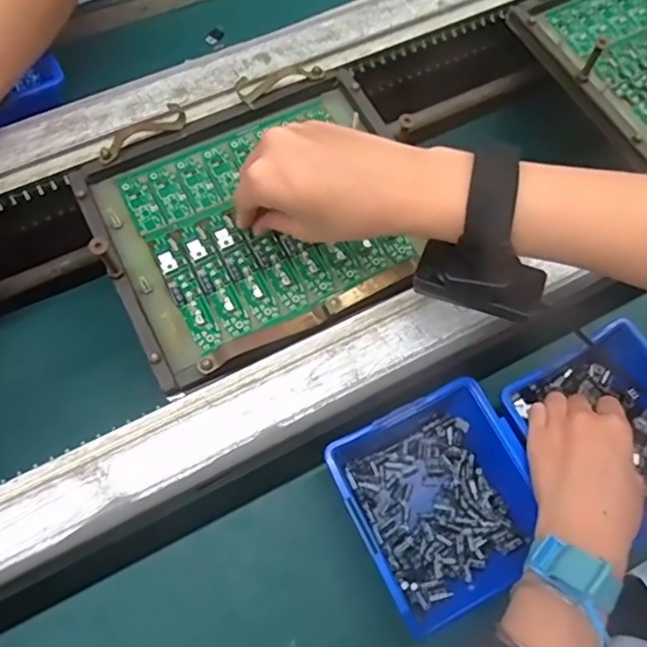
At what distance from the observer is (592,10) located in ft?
1.609

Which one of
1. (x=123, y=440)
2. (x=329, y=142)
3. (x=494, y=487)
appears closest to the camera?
(x=329, y=142)

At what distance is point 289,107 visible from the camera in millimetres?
446

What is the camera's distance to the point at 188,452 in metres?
0.337

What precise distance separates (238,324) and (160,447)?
90 millimetres

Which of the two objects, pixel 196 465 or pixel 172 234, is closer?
pixel 196 465

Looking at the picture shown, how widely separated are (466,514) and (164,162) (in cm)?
33.6

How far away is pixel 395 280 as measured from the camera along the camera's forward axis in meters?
0.372

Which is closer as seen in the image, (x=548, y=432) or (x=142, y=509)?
(x=142, y=509)

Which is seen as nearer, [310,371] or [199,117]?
[310,371]

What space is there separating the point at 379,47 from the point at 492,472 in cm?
33.6

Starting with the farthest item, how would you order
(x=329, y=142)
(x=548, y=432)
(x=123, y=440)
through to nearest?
(x=548, y=432) > (x=123, y=440) > (x=329, y=142)

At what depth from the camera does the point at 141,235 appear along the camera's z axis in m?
0.399

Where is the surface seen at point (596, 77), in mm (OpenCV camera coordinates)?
(216, -195, 465)

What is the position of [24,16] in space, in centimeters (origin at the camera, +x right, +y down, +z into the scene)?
(-20.7, -21.3, 40.8)

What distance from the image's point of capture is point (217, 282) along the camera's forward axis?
388mm

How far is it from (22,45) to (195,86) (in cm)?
12.0

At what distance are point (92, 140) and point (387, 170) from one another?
9.01 inches

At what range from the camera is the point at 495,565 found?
15.90 inches

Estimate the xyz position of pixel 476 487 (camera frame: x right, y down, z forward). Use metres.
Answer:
(0.113, 0.121, 0.435)

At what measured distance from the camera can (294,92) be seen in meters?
0.434

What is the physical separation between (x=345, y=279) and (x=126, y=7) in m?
0.363

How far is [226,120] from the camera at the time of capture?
1.396ft
